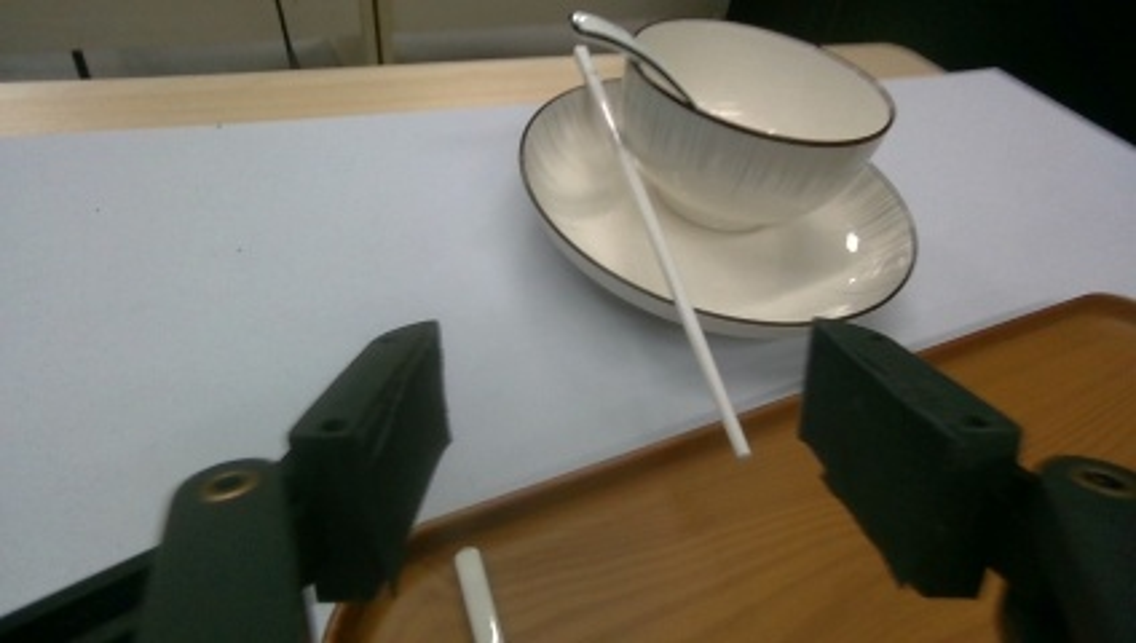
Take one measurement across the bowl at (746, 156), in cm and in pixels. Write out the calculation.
Physical size ≈ 10.0 cm
Opposite edges: (623, 89), (864, 170)
Size in the image = √((864 − 623)² + (170 − 89)²) = 254 px
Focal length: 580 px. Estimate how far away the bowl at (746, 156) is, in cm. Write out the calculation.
Depth = focal length × physical size / size in the image = 580 × 10.0 / 254 = 22.8 cm
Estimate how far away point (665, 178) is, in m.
0.241
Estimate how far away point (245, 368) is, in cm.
19.6
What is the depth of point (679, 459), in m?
0.187
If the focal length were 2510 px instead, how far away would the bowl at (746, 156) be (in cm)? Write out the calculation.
Depth = focal length × physical size / size in the image = 2510 × 10.0 / 254 = 98.8 cm
